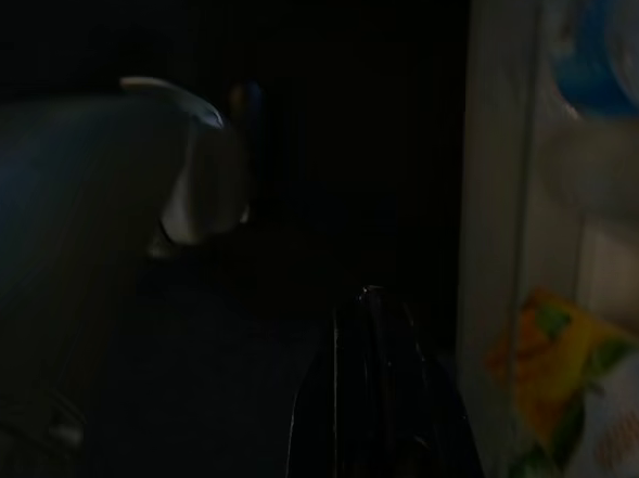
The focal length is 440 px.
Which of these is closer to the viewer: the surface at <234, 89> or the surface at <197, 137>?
the surface at <197, 137>

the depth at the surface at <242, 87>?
About 0.635 meters from the camera.

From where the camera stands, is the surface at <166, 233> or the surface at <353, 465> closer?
The surface at <353, 465> is closer.

